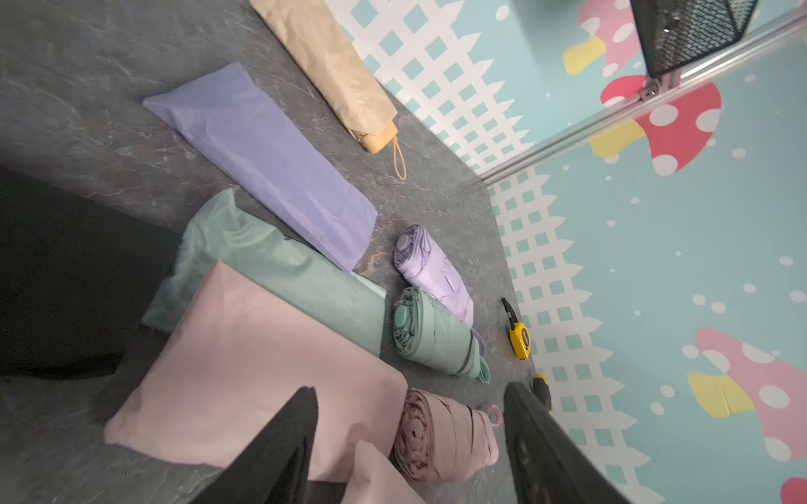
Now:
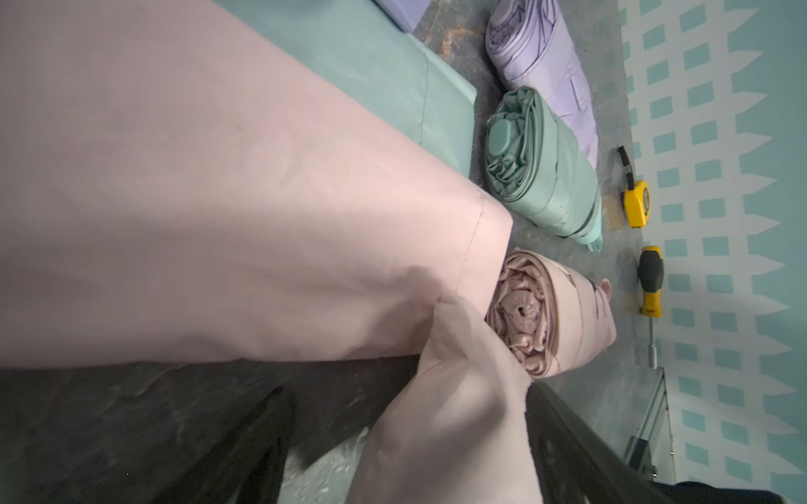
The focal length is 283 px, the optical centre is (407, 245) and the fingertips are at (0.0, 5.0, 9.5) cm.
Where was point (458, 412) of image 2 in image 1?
out of view
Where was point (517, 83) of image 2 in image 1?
[412, 281]
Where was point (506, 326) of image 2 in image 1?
[406, 446]
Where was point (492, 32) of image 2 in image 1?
[397, 252]
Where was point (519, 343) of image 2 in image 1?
[413, 458]
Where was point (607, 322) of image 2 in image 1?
[487, 441]
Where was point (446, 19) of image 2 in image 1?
[370, 250]
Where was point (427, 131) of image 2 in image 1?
[355, 321]
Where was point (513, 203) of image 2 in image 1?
[409, 357]
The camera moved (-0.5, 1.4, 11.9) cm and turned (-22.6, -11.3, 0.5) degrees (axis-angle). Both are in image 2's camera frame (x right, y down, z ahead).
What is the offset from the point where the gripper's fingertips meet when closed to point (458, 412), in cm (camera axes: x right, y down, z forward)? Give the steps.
In image 1: out of view, so can't triangulate
Estimated depth ≈ 11.0 cm
Right of the camera ≈ 2.0 cm
Down from the camera ≈ 6.1 cm
Offset = (right, down, depth) - fingertips = (2.0, 6.1, 11.0) - (0.0, 5.0, 9.5) = (2.0, 1.1, 1.5) cm
Would the fingertips close on that exact spot? maybe
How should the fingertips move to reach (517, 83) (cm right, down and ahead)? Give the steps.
In image 1: (412, 281)
Lens distortion: small, but non-square pixels can throw off triangulation
Estimated depth ≈ 19.2 cm
Right of the camera ≈ 7.4 cm
Down from the camera ≈ -10.3 cm
Offset = (right, down, depth) - fingertips = (7.4, -10.3, 19.2) - (0.0, 5.0, 9.5) = (7.4, -15.3, 9.7) cm
Would the fingertips close on that exact spot? no
